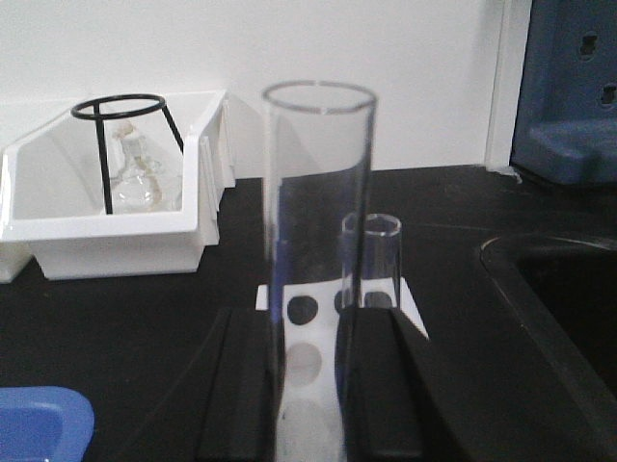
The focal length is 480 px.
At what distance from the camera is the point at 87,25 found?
52.5 cm

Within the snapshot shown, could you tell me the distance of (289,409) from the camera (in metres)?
0.100

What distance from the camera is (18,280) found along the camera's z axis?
42.1 cm

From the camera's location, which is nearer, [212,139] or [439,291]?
[439,291]

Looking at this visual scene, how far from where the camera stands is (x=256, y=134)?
0.585 meters

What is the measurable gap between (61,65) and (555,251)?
0.549 metres

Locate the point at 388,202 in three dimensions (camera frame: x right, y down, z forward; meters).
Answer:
(0.088, -0.014, 0.526)

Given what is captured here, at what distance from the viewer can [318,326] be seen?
98 millimetres

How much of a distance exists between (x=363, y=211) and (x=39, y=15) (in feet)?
1.860

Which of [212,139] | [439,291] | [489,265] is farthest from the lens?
[212,139]

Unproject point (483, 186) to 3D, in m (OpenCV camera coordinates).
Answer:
(0.200, -0.034, 0.551)

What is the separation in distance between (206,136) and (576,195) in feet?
1.272

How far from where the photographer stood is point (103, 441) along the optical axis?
0.267 m

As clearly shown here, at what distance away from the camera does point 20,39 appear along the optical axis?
529 mm

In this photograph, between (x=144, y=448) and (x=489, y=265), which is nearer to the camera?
(x=144, y=448)

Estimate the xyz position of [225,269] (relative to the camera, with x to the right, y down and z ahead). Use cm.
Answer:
(-7.4, 4.7, 42.2)

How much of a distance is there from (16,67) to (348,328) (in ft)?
1.934

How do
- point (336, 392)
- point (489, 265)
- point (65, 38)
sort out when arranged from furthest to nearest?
point (65, 38) → point (489, 265) → point (336, 392)

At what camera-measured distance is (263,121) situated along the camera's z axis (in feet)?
1.897

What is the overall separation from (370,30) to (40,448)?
1.590 feet

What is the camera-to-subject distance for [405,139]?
596mm

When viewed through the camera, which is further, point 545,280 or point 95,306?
point 545,280

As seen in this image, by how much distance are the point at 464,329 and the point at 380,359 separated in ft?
0.888
